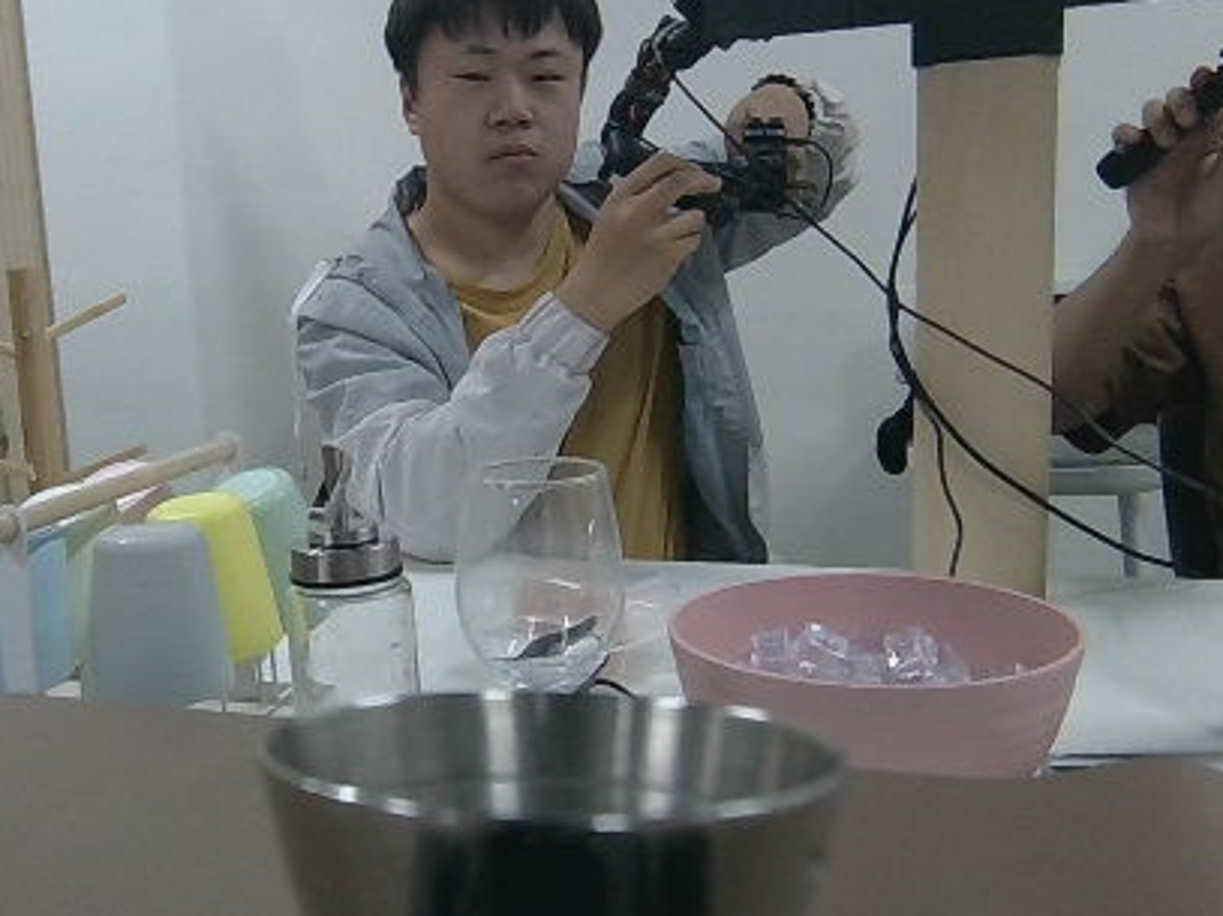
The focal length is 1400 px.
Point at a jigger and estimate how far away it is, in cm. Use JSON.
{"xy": [554, 884], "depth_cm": 17.0}
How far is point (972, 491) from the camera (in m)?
1.030
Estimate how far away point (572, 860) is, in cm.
17.1
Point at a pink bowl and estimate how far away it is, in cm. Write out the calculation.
Location: (990, 725)
Edge pixels: (675, 656), (1071, 685)
Size in pixels = √((1071 − 675)² + (685 − 656)²) = 397 px
True size ≈ 17.3 cm
Depth = focal length × true size / size in pixels = 1400 × 17.3 / 397 = 61.0 cm
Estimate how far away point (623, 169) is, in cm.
124.1
